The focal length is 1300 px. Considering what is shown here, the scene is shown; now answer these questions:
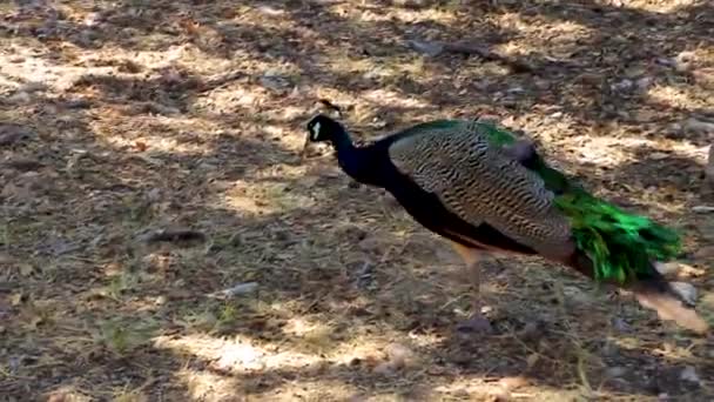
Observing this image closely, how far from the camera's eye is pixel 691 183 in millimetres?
4660

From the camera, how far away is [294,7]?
249 inches

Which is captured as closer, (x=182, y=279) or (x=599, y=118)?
(x=182, y=279)

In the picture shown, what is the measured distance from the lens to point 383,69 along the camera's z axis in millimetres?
5668

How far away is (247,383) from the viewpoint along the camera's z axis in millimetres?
3561

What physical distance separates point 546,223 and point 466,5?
297cm

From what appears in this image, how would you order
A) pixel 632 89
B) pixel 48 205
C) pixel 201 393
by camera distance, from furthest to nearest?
1. pixel 632 89
2. pixel 48 205
3. pixel 201 393

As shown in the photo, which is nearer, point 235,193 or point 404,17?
point 235,193

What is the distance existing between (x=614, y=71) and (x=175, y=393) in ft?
9.28

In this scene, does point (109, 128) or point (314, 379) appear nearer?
point (314, 379)

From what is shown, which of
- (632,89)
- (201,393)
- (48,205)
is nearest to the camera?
(201,393)

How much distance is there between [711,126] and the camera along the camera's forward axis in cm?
508

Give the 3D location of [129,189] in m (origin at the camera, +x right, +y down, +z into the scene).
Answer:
(-0.82, -0.04, 4.70)

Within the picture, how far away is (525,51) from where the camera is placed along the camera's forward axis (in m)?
5.83

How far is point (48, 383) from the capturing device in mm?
3592

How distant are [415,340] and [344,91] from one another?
197 centimetres

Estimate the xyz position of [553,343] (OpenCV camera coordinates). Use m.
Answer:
(0.56, 0.41, 3.69)

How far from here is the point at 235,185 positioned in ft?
15.5

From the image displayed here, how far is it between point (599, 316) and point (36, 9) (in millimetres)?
3604

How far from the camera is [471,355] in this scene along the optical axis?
145 inches

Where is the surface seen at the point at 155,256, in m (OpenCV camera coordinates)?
(-0.66, 0.18, 4.23)

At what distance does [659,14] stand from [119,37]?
2543mm

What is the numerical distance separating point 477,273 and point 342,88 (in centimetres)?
190
